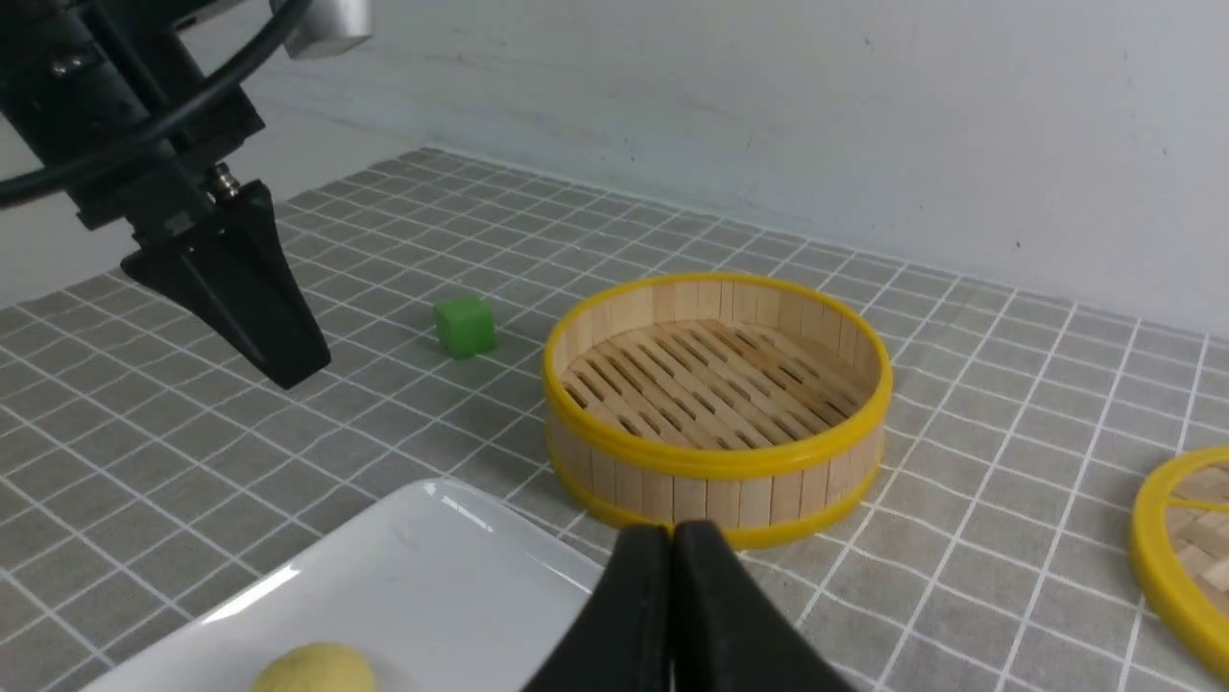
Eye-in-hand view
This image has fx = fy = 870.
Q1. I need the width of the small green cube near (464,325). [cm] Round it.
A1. 5 cm

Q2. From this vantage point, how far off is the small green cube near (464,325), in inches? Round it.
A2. 26 in

